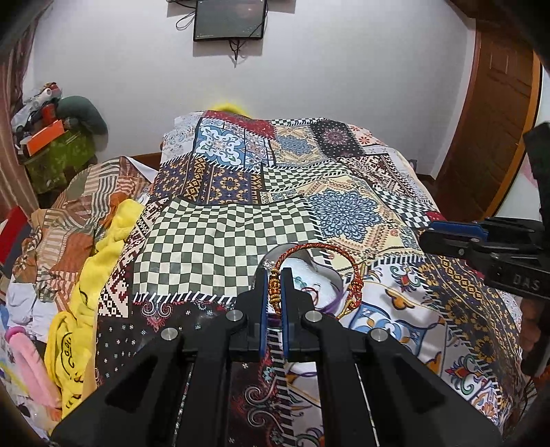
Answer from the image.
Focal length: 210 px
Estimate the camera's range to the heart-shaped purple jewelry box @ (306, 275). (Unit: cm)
Roughly 23.4 cm
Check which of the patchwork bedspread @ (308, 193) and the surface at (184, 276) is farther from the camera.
The patchwork bedspread @ (308, 193)
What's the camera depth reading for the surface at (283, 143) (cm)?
Roughly 63.2 cm
